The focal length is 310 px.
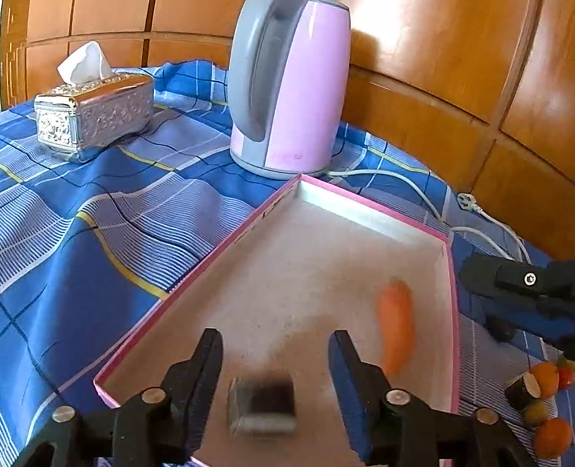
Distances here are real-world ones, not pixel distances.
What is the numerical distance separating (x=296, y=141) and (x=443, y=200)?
0.901ft

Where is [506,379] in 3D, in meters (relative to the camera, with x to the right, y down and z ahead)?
(0.210, 0.132, 0.213)

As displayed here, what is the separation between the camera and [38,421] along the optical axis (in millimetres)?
92

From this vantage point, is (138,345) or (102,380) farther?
(138,345)

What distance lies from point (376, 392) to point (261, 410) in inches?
3.08

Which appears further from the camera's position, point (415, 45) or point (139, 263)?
point (415, 45)

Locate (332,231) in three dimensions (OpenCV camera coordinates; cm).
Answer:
(4.6, -0.2, 31.7)

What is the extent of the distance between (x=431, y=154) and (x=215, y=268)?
0.459 m

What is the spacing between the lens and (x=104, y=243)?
0.218 m

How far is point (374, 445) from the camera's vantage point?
60 millimetres

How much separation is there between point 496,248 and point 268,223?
0.310 metres

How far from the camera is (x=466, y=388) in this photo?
19.5 cm

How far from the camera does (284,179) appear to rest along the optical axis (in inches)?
15.23

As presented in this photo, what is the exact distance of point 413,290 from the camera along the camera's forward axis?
27.1cm

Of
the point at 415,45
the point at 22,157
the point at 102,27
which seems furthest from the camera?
the point at 102,27

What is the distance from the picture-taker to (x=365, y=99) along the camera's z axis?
505 mm

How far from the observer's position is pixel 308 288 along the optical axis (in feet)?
0.802

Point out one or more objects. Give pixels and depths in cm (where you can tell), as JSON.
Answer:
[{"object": "shallow pink-rimmed tray", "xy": [448, 285], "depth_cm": 25.4}, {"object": "orange carrot", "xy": [396, 322]}, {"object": "silver tissue box", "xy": [95, 114], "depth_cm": 33.0}]
